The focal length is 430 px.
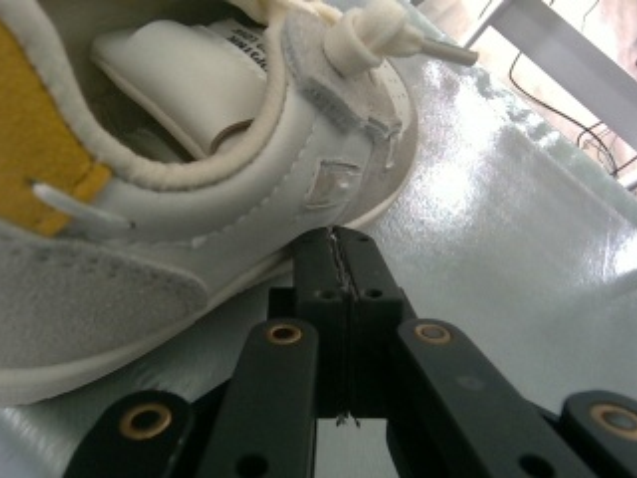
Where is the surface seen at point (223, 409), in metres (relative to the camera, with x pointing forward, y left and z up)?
(0.054, 0.012, -0.021)

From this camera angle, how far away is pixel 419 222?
0.165 meters

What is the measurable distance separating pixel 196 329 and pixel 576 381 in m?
0.141

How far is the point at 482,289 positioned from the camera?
6.42 inches

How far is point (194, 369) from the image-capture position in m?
0.092

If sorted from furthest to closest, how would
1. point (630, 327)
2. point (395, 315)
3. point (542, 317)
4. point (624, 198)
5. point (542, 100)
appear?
point (542, 100)
point (624, 198)
point (630, 327)
point (542, 317)
point (395, 315)

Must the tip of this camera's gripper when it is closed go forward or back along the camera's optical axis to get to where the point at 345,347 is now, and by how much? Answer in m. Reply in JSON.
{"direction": "back", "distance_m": 0.035}

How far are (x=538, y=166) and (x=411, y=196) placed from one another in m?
0.101

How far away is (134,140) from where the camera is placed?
0.402ft

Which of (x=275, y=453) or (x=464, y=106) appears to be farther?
(x=464, y=106)

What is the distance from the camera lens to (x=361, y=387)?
78 mm

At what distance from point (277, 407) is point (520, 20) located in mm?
1745

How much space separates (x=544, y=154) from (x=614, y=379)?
121 mm

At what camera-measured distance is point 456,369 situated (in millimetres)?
63

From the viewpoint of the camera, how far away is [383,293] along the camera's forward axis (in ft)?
0.259

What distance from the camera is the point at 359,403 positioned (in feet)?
0.256

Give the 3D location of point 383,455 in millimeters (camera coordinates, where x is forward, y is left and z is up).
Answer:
(113, -17, -56)

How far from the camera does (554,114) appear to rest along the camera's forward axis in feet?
6.762

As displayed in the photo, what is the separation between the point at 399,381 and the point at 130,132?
0.102 m

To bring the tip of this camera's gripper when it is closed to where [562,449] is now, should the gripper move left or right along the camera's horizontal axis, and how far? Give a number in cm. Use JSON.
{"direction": "right", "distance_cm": 2.5}

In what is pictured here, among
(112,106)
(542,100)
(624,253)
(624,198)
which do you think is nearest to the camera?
(112,106)

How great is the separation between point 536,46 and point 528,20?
0.089 m

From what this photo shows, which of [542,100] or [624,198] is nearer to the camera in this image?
[624,198]

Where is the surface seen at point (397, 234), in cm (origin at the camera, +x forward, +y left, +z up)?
(15.6, -2.8, 0.2)

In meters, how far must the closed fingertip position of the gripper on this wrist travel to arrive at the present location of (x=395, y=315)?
0.037

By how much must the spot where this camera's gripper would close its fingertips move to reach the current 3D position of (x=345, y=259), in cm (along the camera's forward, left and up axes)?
(-2.2, -0.3, 0.2)
